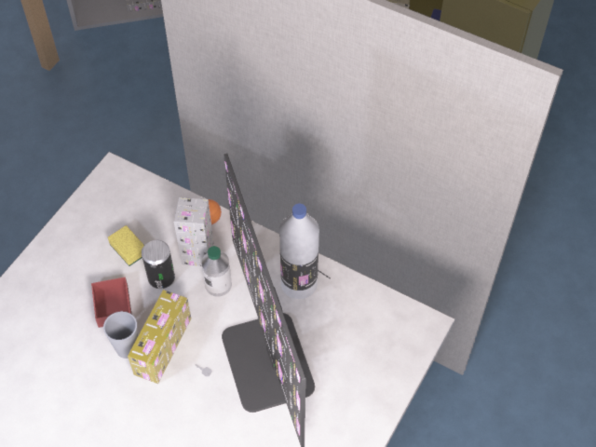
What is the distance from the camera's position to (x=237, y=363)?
2.226m

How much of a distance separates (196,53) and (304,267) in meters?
0.732

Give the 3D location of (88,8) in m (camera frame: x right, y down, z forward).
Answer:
(-0.875, -0.895, 4.090)

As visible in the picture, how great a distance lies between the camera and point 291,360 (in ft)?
5.846

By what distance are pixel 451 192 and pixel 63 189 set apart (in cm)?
166.9

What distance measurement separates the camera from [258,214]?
10.114ft

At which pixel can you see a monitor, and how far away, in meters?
(249,334), 2.267 meters

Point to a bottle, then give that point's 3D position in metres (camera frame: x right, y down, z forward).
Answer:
[299,253], at (0.003, 0.067, 2.164)

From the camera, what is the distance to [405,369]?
223.0 centimetres

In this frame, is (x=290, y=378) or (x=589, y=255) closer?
(x=290, y=378)

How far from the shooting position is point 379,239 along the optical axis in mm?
2824

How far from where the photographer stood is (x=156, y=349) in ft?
7.045

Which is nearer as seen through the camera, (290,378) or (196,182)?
(290,378)

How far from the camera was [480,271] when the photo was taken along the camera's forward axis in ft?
8.789

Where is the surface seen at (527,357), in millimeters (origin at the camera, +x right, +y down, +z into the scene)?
(752, 438, 3213)

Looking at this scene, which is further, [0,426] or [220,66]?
[220,66]

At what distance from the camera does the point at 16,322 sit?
90.40 inches

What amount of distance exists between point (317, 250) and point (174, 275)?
14.76 inches

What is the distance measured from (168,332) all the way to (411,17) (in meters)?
0.867
